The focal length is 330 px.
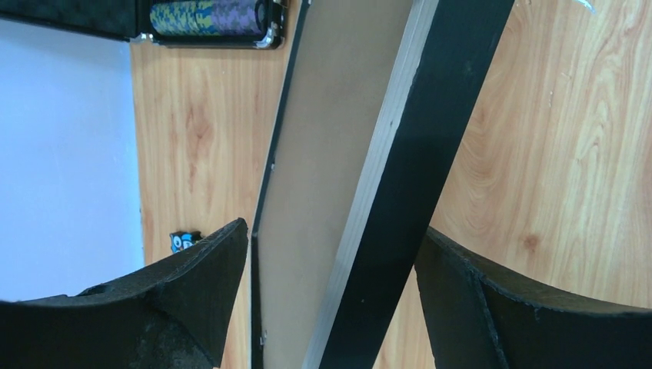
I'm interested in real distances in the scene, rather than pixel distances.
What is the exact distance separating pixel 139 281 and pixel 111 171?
22.19 inches

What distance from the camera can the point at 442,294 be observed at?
109 mm

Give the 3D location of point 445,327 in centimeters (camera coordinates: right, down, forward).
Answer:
(3.6, 4.5, 10.6)

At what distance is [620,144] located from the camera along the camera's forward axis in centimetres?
26.9

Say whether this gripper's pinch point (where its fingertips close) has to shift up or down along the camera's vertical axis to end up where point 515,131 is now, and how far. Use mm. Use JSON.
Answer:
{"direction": "up", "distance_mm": 69}

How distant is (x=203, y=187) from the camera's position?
49.9 centimetres

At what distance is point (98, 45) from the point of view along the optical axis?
0.50 metres

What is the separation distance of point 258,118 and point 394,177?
1.224ft

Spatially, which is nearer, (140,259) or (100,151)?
(100,151)

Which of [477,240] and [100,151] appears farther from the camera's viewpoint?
[100,151]

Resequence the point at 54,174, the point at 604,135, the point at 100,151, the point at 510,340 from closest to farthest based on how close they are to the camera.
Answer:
the point at 510,340 < the point at 604,135 < the point at 54,174 < the point at 100,151

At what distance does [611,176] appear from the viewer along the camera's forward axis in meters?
0.28

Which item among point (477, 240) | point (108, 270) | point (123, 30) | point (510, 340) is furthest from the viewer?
point (108, 270)

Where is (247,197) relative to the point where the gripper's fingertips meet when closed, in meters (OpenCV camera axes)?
(-0.115, -0.004, 0.312)

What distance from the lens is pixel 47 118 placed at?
0.46 m

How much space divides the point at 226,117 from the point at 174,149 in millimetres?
123

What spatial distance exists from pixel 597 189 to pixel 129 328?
345mm

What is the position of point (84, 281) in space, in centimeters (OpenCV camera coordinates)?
(-40.1, 15.2, 53.1)

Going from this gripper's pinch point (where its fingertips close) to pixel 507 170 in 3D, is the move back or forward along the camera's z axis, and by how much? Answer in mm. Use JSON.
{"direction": "forward", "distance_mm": 161}

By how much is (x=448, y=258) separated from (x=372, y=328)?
3.3cm

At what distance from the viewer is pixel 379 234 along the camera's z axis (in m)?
0.09

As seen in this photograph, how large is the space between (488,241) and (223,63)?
1.287 feet

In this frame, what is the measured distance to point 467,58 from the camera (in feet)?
0.27

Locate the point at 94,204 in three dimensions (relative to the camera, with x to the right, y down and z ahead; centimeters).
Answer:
(-38.2, 2.7, 52.7)

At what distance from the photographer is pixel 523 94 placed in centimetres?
29.5

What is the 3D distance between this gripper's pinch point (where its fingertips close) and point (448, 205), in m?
0.23

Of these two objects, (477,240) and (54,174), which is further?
(54,174)
